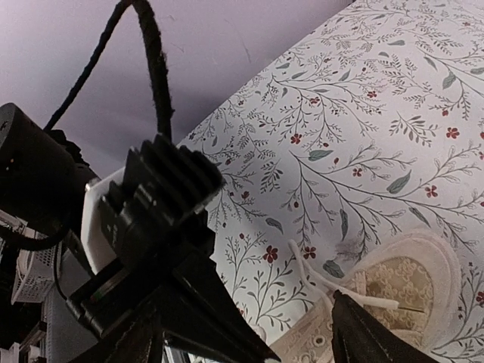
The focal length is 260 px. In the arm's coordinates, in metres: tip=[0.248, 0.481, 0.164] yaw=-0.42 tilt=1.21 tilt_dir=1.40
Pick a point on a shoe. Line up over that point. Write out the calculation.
Shoe: at (405, 283)
Going straight down, the gripper lands at: (322, 327)
Gap right in the image: about 0.064 m
Gap up in the image: about 0.018 m
Image right, in the arm's axes = (cos(yaw), sin(yaw)) = (cos(-0.42), sin(-0.42)) = (0.913, -0.408)
Image up, in the arm's axes = (-sin(yaw), cos(yaw)) = (0.408, 0.913)
Move = gap right * image right + gap up * image up = 0.064 * (0.913, -0.408) + 0.018 * (0.408, 0.913) = (0.066, -0.010) m
Goal = tip + move = (0.248, 0.481) + (0.066, -0.010) = (0.314, 0.471) m
Length of the move = sqrt(0.066^2 + (-0.010)^2) = 0.067 m
Lined up before moving (within 0.02 m)? 0.067 >= 0.02, so no
